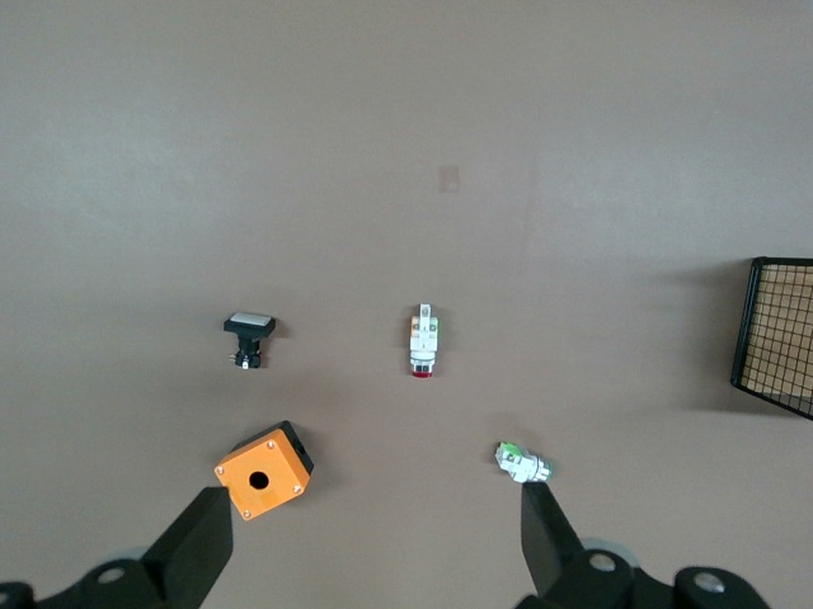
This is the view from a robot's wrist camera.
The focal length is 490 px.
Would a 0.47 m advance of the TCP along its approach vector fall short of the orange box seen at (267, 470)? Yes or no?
no
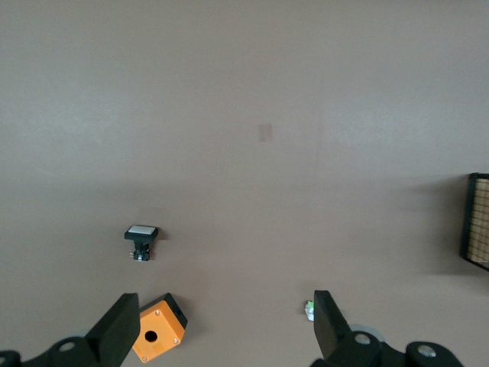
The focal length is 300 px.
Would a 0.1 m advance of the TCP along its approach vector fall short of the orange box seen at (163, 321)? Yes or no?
yes
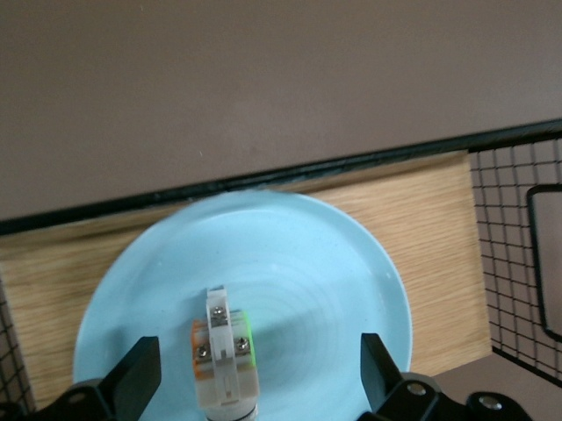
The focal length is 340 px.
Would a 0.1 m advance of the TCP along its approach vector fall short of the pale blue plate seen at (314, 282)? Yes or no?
no
